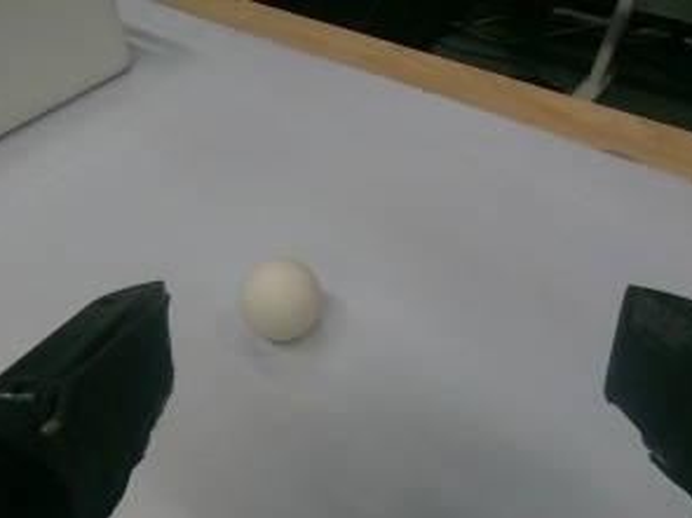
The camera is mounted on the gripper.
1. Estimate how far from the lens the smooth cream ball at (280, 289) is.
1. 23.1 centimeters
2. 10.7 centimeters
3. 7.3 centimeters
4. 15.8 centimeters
1.
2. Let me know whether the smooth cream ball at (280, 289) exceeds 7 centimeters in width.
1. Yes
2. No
2.
